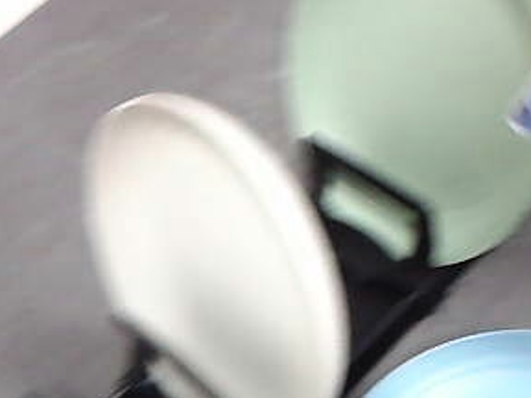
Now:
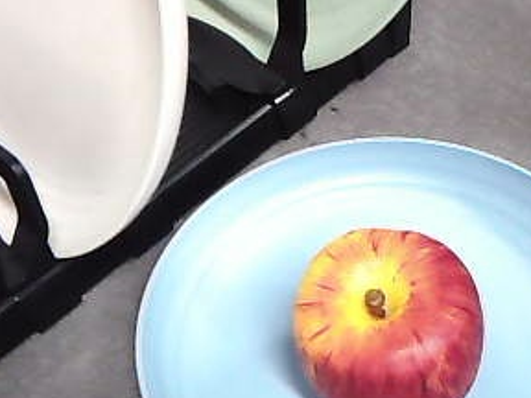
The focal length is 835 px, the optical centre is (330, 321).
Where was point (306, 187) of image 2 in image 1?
[443, 374]
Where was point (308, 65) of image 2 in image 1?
[445, 261]
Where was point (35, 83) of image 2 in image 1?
[232, 320]
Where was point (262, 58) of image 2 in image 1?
[402, 252]
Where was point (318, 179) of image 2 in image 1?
[451, 367]
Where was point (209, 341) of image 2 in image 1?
out of view
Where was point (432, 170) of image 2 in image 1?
out of view
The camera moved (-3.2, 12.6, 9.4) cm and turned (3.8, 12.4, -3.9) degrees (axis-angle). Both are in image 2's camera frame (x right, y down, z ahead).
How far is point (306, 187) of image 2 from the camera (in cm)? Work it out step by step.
Match in image 1: (443, 374)
Lens distortion: small
Corrected for the turn = (443, 374) rotated by (-3.8, -12.4, 3.9) degrees = (256, 431)
Parallax in y = 431 - 187 = 244 px
Pixels from centre = 431 - 321 = 110 px
Depth = (focal length · move down - pixels from centre · move ahead) / parallax = (835 · 12.6 - 110 · 9.4) / 244 = (10521 - 1034) / 244 = 9487 / 244 = 38.9 cm
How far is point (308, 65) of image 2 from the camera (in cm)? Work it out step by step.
Match in image 1: (445, 261)
Lens distortion: small
Corrected for the turn = (445, 261) rotated by (-3.8, -12.4, 3.9) degrees = (265, 319)
Parallax in y = 319 - 65 = 254 px
Pixels from centre = 319 - 321 = -2 px
Depth = (focal length · move down - pixels from centre · move ahead) / parallax = (835 · 12.6 - (-2) · 9.4) / 254 = (10521 - (-18.8)) / 254 = 10539.8 / 254 = 41.5 cm
